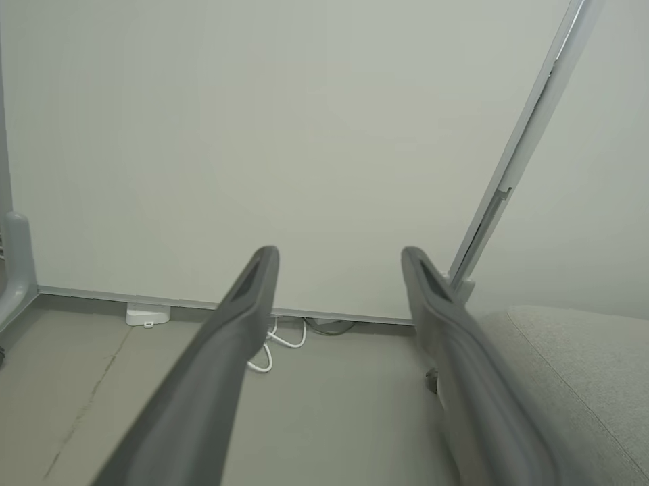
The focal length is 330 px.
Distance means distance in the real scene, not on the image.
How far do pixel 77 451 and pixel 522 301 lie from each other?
1073 mm

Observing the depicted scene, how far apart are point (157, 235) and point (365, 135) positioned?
1.564 ft

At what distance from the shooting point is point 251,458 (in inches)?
23.14

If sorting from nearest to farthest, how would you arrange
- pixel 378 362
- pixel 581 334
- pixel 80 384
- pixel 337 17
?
pixel 581 334
pixel 337 17
pixel 80 384
pixel 378 362

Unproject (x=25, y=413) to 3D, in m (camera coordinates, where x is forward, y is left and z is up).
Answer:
(0.574, 0.502, -0.287)

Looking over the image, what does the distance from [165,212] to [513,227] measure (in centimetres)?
81.7

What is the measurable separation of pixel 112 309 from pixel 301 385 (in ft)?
1.60

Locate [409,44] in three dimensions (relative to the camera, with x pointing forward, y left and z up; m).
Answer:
(0.586, -0.158, 0.370)

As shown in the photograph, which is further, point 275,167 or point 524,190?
point 524,190

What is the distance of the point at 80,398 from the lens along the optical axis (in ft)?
2.03

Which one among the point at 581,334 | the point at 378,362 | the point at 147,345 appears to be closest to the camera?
the point at 581,334

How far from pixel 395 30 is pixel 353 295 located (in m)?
0.59

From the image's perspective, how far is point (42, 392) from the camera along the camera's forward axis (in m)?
0.61

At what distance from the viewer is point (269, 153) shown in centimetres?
65.5

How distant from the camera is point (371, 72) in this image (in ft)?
1.98

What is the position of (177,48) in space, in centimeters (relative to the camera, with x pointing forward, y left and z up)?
(55.4, 24.5, 32.7)

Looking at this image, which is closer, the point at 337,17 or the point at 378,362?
the point at 337,17

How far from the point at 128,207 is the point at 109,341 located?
299 millimetres

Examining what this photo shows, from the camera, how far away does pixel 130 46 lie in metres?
0.55

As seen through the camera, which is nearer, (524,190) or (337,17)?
(337,17)

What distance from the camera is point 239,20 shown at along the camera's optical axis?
1.787 feet

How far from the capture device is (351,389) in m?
0.76

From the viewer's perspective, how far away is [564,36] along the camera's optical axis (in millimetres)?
601
